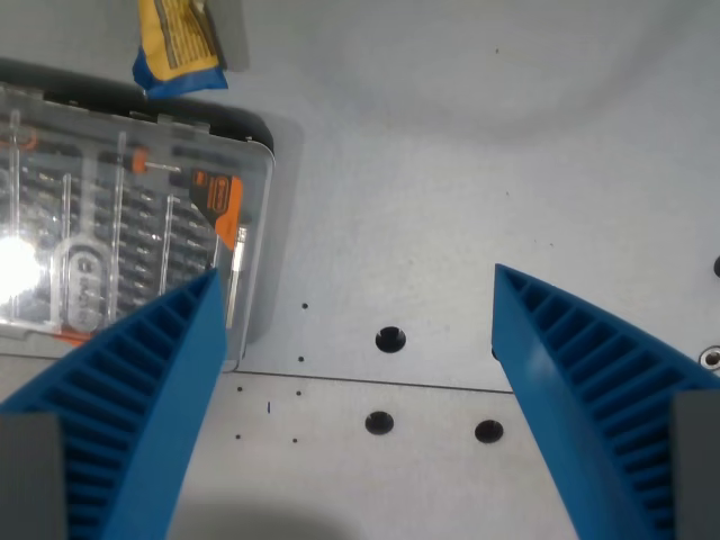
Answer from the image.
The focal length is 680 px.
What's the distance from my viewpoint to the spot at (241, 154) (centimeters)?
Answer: 33.9 centimeters
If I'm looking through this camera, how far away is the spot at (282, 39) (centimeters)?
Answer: 33.3 centimeters
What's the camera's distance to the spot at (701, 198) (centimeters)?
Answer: 36.8 centimeters
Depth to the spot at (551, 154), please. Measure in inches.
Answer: 14.1 inches
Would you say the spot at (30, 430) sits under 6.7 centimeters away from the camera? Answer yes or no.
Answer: no
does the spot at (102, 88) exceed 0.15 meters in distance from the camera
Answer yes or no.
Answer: yes
